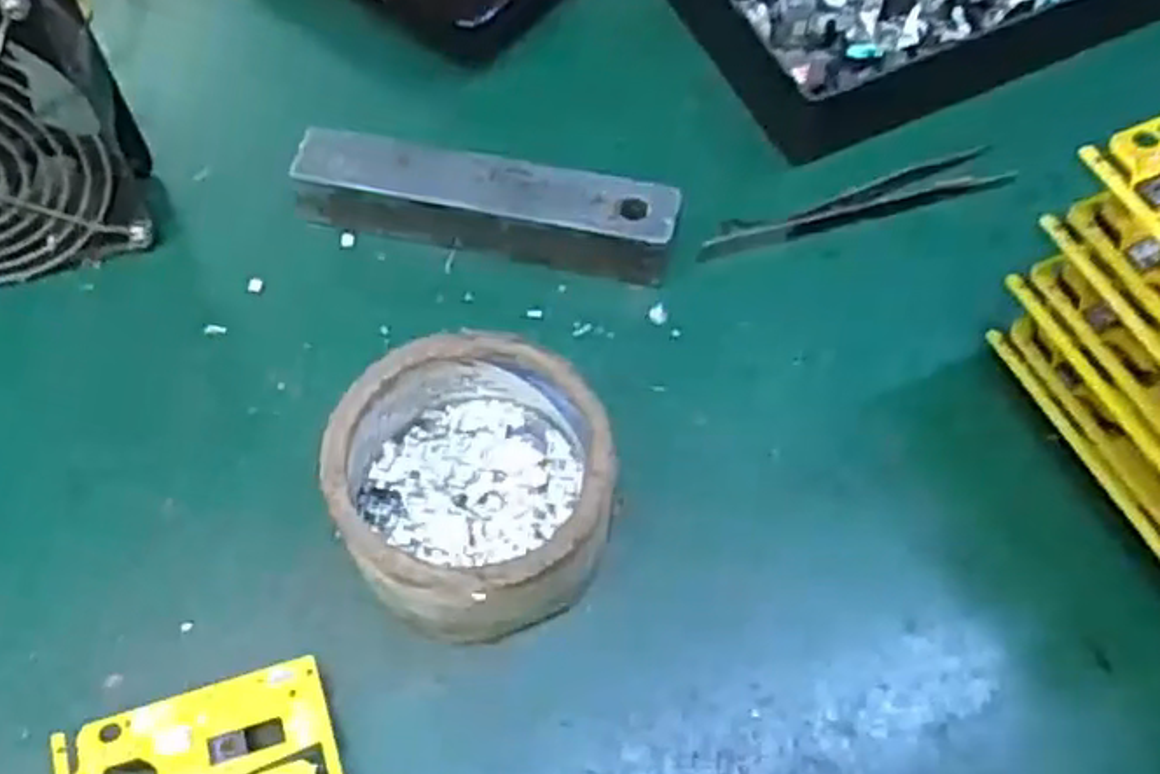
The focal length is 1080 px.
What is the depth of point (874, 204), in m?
0.395
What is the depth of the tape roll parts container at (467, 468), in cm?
33.5
